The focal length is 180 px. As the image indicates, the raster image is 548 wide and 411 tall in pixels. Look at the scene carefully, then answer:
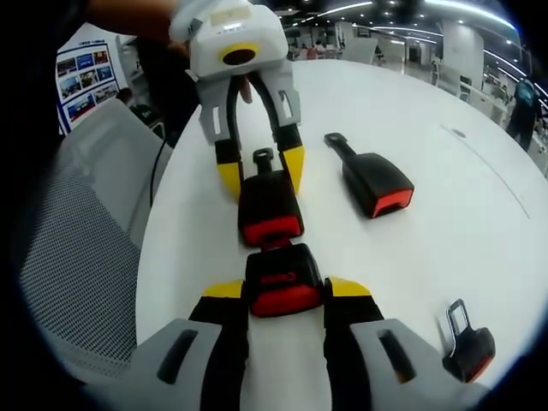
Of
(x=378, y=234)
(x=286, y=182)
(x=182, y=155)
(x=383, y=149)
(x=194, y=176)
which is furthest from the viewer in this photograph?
(x=182, y=155)

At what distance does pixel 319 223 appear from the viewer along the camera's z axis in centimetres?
15.9

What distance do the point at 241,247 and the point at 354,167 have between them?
5.19 inches

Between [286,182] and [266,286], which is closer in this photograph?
[266,286]

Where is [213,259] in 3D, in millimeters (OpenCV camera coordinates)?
(-61, 52, 152)

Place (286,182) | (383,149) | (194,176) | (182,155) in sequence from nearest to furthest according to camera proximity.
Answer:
(286,182) < (383,149) < (194,176) < (182,155)

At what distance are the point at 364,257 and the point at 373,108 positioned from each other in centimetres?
34.0

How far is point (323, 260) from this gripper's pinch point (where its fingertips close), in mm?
35

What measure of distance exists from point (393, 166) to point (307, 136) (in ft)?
0.48

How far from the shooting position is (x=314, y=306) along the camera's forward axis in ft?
0.34

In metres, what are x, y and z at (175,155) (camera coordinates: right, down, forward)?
(-0.218, -0.098, 0.321)

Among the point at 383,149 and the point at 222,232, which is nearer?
the point at 222,232

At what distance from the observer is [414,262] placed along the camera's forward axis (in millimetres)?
114

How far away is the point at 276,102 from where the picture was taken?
0.506 ft

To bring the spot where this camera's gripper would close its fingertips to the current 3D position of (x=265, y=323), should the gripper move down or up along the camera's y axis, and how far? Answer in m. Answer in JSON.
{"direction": "down", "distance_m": 0.025}

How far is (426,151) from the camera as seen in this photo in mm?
200

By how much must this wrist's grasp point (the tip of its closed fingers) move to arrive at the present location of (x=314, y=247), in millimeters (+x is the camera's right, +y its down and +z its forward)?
(24, -24, 19)

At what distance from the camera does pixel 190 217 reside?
0.19 meters

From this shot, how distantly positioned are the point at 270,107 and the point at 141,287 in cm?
23.4

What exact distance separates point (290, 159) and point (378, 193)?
0.286ft

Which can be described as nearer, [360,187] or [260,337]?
[260,337]

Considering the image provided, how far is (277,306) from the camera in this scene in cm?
10.4

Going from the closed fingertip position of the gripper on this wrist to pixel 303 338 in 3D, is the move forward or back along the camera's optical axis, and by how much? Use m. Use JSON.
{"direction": "back", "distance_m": 0.028}

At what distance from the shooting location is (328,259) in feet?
0.44

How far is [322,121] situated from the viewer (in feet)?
0.96

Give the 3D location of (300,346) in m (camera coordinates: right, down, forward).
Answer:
(0.014, 0.098, 0.094)

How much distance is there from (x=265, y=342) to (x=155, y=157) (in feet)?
1.25
